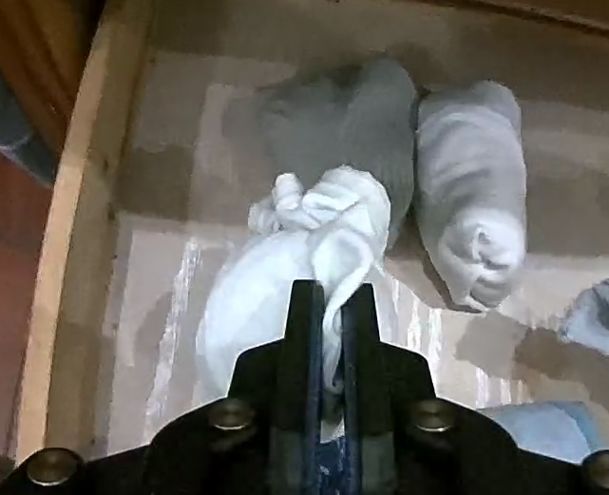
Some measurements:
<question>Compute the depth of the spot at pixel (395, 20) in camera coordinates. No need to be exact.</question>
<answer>31 cm</answer>
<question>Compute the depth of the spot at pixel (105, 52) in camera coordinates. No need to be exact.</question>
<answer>21 cm</answer>
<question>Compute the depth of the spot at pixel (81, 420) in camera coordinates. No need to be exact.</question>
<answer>23 cm</answer>
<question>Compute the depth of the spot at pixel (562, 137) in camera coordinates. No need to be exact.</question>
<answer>31 cm</answer>
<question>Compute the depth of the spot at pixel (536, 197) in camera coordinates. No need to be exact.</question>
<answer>30 cm</answer>
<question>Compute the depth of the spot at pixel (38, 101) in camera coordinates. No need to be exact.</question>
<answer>24 cm</answer>
